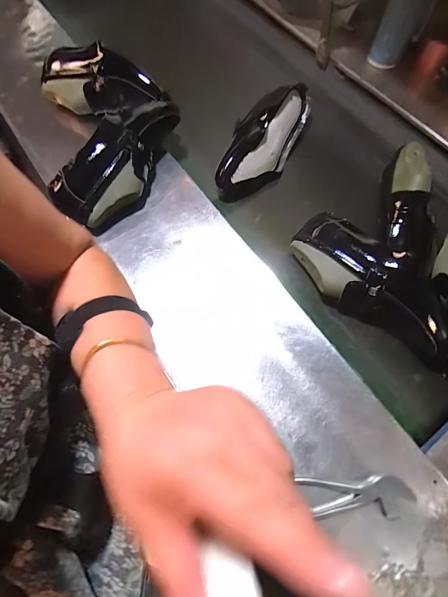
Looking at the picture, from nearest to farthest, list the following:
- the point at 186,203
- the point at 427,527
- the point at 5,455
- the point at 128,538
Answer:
the point at 5,455 → the point at 128,538 → the point at 427,527 → the point at 186,203

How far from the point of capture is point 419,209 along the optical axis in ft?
1.856

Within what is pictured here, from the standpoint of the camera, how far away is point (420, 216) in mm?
549

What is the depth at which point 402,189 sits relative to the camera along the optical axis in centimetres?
56.2

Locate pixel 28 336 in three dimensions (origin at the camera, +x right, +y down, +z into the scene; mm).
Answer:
(-141, 27, 238)

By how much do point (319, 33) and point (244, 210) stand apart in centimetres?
54.2

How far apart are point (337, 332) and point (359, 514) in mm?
248

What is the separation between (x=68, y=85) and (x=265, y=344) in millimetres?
588

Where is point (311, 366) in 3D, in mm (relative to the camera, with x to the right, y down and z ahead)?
(126, 99, 475)

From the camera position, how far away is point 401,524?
0.399m

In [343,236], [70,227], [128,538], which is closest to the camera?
[70,227]

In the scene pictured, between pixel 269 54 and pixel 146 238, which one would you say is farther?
pixel 269 54

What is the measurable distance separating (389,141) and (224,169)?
39.0 centimetres

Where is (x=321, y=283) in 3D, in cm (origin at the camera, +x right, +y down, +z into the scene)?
(16.0, -2.4, 54.3)

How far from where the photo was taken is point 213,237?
56.0 cm

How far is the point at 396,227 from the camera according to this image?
1.821 feet

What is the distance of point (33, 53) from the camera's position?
69.4 cm

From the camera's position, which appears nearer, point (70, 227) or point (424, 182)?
point (70, 227)

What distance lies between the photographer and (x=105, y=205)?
539 millimetres

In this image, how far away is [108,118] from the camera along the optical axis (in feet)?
1.695

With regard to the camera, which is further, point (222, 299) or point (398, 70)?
point (398, 70)

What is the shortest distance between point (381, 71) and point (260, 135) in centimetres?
43.8

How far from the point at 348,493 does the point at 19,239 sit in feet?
1.476
